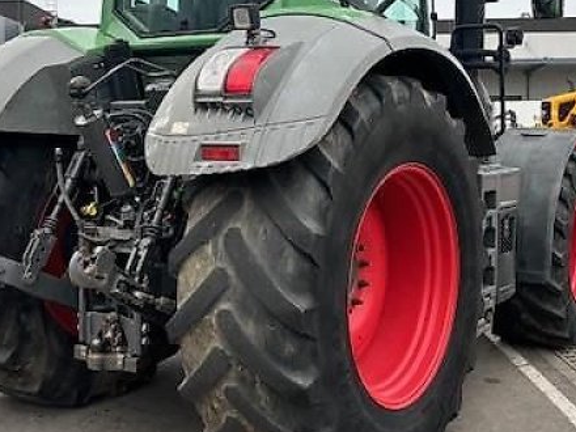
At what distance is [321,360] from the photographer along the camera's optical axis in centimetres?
268

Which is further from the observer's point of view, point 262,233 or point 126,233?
point 126,233

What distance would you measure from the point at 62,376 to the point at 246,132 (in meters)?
1.87

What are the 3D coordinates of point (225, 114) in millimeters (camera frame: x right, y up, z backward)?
(-196, 320, -2629)

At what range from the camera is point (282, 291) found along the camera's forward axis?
2.59 m

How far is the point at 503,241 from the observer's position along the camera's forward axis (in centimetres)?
446

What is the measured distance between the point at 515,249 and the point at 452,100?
1.30 m

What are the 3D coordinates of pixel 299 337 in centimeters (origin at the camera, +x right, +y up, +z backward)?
(3, -37, -263)

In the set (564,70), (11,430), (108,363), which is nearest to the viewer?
(108,363)

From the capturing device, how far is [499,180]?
14.3ft

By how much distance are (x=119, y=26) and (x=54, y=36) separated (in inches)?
12.1

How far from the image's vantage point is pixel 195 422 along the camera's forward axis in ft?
12.6

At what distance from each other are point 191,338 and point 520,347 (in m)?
3.16

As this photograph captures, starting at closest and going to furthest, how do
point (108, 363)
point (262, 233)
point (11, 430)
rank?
point (262, 233) → point (108, 363) → point (11, 430)

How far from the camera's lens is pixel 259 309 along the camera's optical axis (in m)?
2.61

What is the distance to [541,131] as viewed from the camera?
5.43 metres

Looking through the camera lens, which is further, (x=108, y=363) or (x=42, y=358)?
(x=42, y=358)

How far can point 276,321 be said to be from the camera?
2.60m

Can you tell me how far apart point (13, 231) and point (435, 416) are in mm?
1906

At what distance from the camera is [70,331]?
12.7 feet

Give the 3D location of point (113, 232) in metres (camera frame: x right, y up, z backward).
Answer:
(-0.66, -0.06, -3.17)

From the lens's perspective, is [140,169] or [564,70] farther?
[564,70]

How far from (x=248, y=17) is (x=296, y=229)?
710 millimetres
